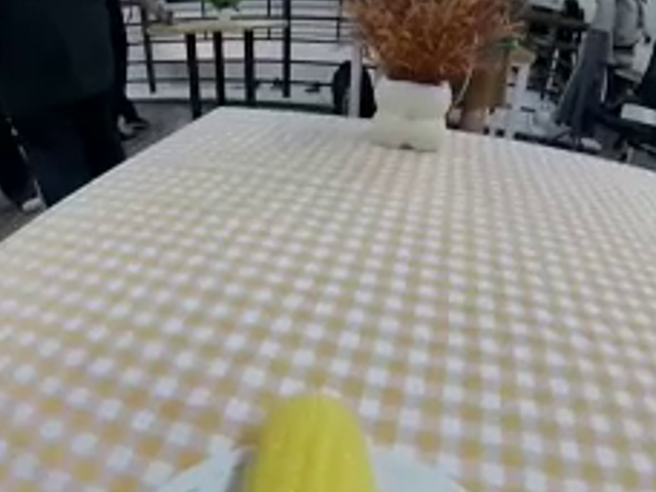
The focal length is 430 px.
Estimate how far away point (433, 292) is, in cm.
29.4
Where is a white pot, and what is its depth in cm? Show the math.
Position in the image: (412, 102)
Edge pixels: (374, 110), (443, 119)
Size in pixels = √((443 - 374)² + (119 - 110)²) = 70 px
Real size ≈ 8.4 cm
Depth = focal length · real size / size in pixels = 430 · 8.4 / 70 = 51.6 cm
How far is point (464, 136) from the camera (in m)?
0.587
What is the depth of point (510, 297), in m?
0.294
